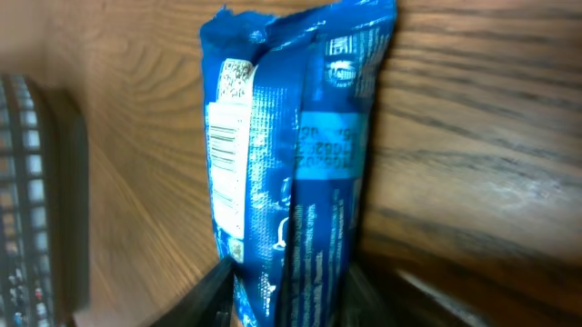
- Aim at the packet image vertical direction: up
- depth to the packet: 7.1 cm
